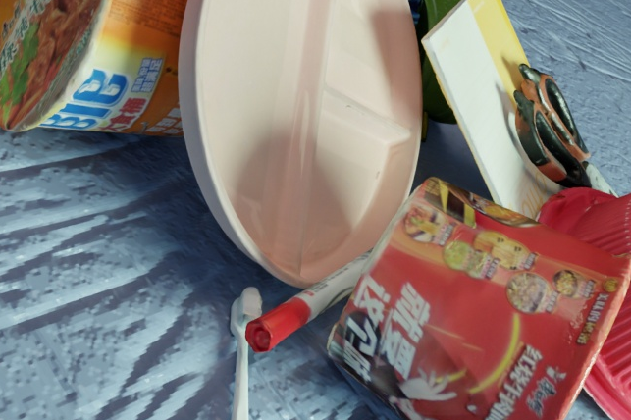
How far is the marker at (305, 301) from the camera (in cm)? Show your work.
Edge pixels: (245, 332), (369, 258)
Actual size parallel to the image plane ≈ 7.8 cm
Size in pixels = sqrt((369 - 245)^2 + (332 - 258)^2) = 144 px
Focal length ≈ 900 px
Depth = focal length * actual size / size in pixels = 900 * 7.8 / 144 = 48.8 cm
